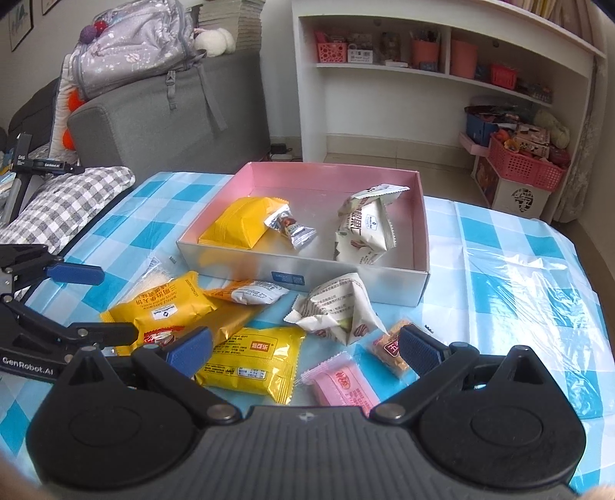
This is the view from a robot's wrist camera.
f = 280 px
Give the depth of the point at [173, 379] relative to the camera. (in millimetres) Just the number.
67
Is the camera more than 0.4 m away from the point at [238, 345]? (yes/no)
no
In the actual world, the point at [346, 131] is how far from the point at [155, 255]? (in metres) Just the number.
1.125
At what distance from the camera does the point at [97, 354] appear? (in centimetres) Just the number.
7.0
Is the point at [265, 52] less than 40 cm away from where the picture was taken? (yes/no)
no
